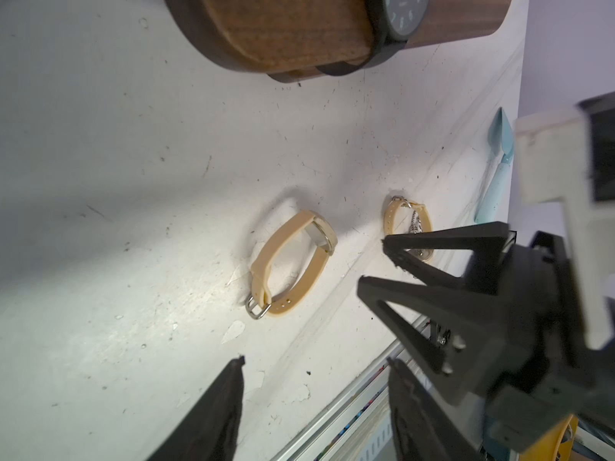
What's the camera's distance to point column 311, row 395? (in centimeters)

Estimated at 24.2 centimeters.

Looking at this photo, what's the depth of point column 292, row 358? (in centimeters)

About 22.0 centimeters from the camera.

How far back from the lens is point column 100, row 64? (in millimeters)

Somewhere near 119 millimeters.

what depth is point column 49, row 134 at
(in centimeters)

Roughly 11.4 centimeters from the viewpoint.

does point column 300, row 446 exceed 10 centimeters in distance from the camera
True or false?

True.

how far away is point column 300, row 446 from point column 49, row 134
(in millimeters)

Roughly 284 millimeters in a straight line.

